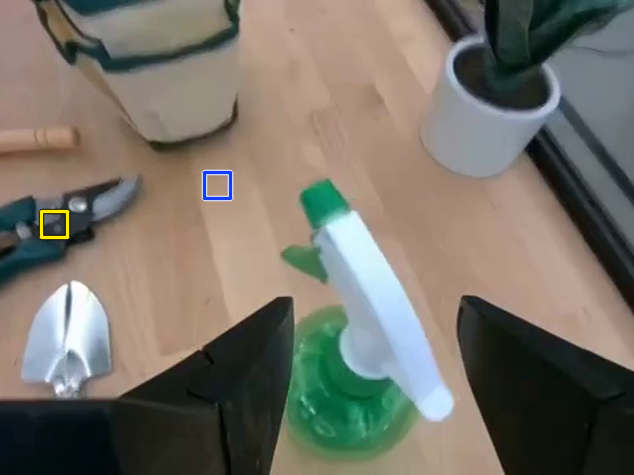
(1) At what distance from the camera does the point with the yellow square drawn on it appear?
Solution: The point with the yellow square drawn on it sits about 0.306 metres away.
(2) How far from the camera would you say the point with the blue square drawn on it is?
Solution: 0.346 metres, roughly.
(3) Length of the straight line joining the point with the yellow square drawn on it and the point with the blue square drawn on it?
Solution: Somewhere around 0.117 metres.
